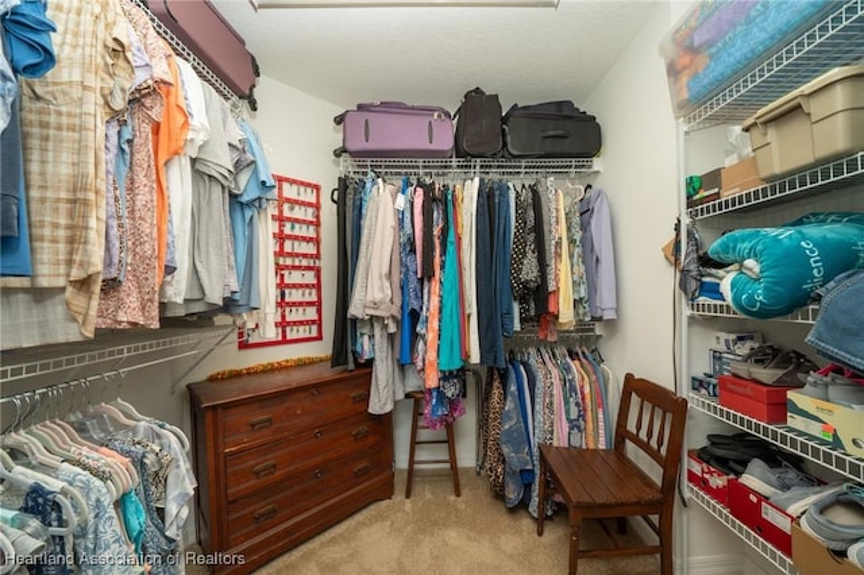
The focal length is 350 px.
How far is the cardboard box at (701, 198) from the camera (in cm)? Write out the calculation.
Edges: (687, 203), (719, 192)
Actual span: about 12.4 cm
Span in pixels = sqrt((719 - 687)^2 + (203 - 192)^2) = 34 px
Distance from the camera = focal length * actual span / span in pixels = 350 * 12.4 / 34 = 127.6 cm
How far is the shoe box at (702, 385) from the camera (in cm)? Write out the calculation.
Edges: (690, 385), (717, 385)
Actual span: about 10.0 cm
Span in pixels = 717 - 690 = 27 px
Distance from the camera = focal length * actual span / span in pixels = 350 * 10.0 / 27 = 129.6 cm
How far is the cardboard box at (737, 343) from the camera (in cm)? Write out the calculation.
Edges: (714, 342), (762, 342)
Actual span: about 17.4 cm
Span in pixels = 762 - 714 = 48 px
Distance from the camera = focal length * actual span / span in pixels = 350 * 17.4 / 48 = 126.9 cm
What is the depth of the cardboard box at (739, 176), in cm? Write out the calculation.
Edges: (720, 194), (762, 181)
Actual span: about 13.6 cm
Span in pixels = sqrt((762 - 720)^2 + (194 - 181)^2) = 44 px
Distance from the camera = focal length * actual span / span in pixels = 350 * 13.6 / 44 = 108.2 cm
